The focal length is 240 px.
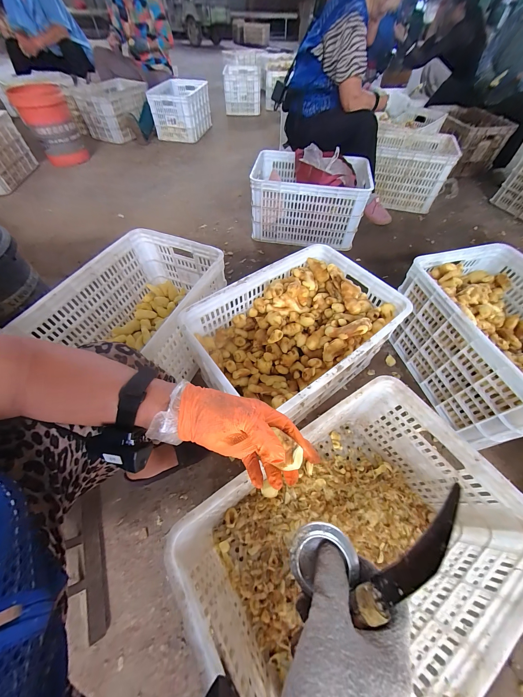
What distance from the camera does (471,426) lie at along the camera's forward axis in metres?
0.665

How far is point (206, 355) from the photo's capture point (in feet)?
1.821

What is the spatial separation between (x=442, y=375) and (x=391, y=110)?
1443mm

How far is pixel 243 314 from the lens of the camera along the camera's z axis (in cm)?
75.3

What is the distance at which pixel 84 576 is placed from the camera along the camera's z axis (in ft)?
1.743

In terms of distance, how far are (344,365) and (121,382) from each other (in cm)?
43.1

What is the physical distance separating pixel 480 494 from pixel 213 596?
51.7 cm

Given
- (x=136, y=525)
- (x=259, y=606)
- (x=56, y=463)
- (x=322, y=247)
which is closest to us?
(x=56, y=463)

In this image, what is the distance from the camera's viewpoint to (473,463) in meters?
0.432

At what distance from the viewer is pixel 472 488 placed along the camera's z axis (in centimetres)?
45.8

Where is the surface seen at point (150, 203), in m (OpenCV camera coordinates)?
(-0.711, -0.929, 1.541)

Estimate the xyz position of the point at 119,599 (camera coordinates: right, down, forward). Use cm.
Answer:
(-31.8, 56.0, 53.7)

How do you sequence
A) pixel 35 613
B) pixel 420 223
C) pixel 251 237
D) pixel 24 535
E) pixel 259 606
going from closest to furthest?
pixel 35 613
pixel 24 535
pixel 259 606
pixel 251 237
pixel 420 223

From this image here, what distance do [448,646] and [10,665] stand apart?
0.522 metres

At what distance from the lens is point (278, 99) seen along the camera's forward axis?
140.0 cm

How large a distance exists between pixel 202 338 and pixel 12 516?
0.520 m

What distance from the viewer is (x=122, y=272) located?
2.714 ft

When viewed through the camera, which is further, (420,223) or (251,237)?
(420,223)

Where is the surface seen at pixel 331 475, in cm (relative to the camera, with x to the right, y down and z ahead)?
(18.5, 33.6, 63.4)

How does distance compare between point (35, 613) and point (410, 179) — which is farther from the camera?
point (410, 179)

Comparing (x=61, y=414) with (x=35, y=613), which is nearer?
(x=35, y=613)

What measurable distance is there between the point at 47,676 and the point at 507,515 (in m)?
0.675

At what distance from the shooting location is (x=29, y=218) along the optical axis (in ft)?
5.027
